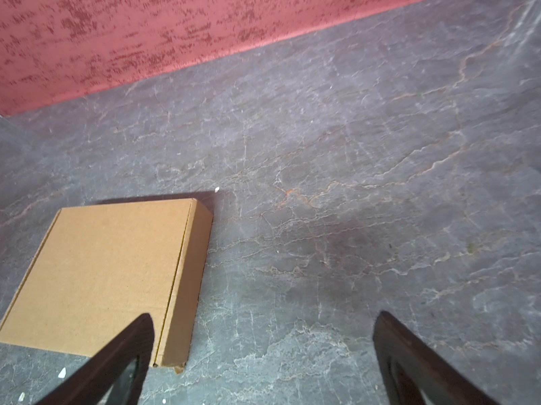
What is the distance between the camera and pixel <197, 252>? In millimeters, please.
approximately 237 mm

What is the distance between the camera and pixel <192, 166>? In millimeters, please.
approximately 318 mm

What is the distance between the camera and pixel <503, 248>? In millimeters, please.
approximately 196 mm

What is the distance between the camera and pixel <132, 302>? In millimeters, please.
approximately 205 mm

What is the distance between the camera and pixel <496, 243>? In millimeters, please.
approximately 198 mm

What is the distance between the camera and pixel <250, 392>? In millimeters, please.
approximately 191 mm

